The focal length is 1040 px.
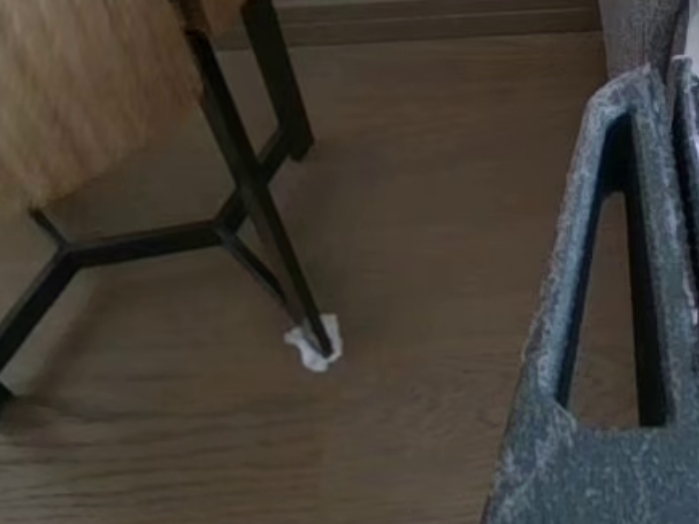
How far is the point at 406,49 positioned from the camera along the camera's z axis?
129.7 cm

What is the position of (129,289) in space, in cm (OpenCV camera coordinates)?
(-22.2, 2.5, 117.0)

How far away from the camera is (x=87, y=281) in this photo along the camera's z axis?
1.17 m

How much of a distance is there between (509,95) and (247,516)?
1.836ft

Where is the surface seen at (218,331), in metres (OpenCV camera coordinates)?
(-0.126, 0.067, 1.114)

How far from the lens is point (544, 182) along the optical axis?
1.17 meters

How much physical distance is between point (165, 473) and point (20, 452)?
0.13 meters

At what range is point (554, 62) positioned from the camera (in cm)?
125.9

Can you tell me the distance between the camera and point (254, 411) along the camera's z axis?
1059 mm

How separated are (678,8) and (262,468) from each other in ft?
1.89

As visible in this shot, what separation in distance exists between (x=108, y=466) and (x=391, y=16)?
1.926 ft

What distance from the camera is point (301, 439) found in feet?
3.39

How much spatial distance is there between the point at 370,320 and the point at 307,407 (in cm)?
10.9

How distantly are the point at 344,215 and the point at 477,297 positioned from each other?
0.616 feet

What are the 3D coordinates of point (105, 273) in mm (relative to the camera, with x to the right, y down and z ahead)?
(-248, 8, 1179)

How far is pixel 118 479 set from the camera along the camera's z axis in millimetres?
1038

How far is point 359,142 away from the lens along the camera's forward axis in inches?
48.78

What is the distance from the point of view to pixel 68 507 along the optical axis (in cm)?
103.1
